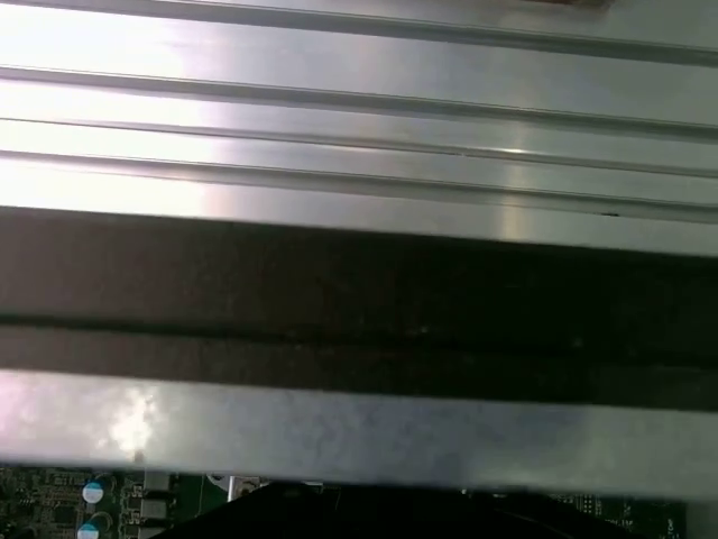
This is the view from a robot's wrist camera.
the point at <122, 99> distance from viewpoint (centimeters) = 20.9
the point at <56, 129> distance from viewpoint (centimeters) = 20.7
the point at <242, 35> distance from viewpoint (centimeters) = 21.1
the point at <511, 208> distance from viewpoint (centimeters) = 21.9
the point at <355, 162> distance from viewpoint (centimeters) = 21.3
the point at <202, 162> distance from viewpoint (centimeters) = 21.0
